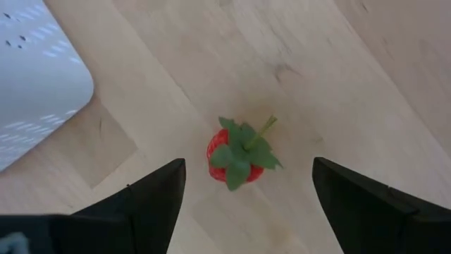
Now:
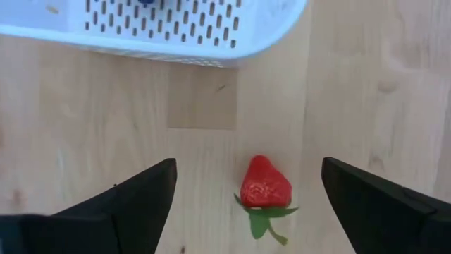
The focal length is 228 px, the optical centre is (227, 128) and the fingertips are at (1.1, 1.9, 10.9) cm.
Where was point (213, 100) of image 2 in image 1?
[104, 138]
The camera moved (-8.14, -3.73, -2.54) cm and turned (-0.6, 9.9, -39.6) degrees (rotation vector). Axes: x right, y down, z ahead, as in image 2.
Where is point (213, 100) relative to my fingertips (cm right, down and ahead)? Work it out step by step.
Same point in image 1: (104, 138)
Lens distortion: small
Without the rotation = (104, 138) rotated by (0.6, -9.9, 39.6) degrees = (77, 33)
Shift in x = 77 - 213 = -136 px
Pixels from centre = 77 - 227 = -150 px
Depth = (focal length · move right - pixels from centre · move ahead) / shift = (228 · (-8.14) - (-150) · (-2.54)) / (-136) = (-1855.92 - 381) / (-136) = -2236.92 / (-136) = 16.4 cm
Right of the camera = (x - centre x) · depth / focal length = (213 - 227) · 16.4 / 228 = -1.0 cm
Down from the camera = (y - centre y) · depth / focal length = (100 - 128) · 16.4 / 228 = -2.0 cm
Offset = (right, down, depth) - fingertips = (-1.0, -2.0, 16.4) - (1.1, 1.9, 10.9) = (-2.1, -3.9, 5.5) cm
Between the fingers? no
